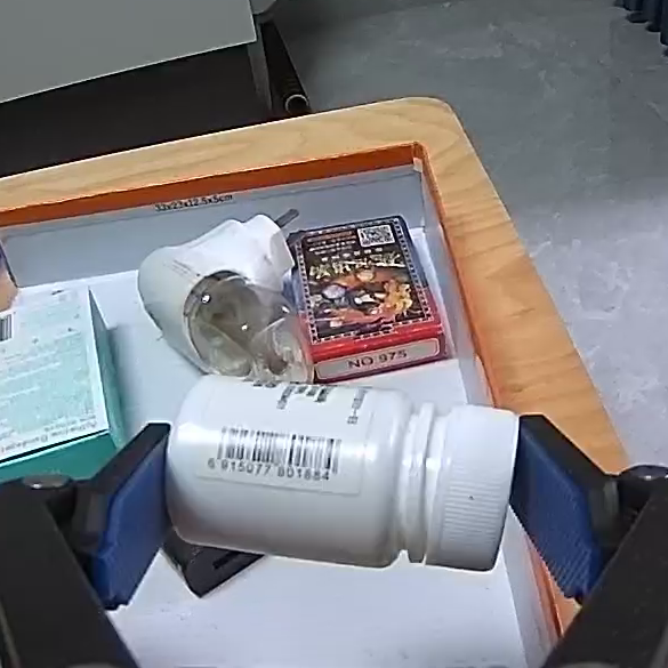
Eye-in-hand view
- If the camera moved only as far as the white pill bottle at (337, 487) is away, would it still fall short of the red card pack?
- Yes
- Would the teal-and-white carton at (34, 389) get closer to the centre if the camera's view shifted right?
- No
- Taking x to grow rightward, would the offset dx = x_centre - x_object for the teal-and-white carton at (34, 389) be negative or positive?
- Positive
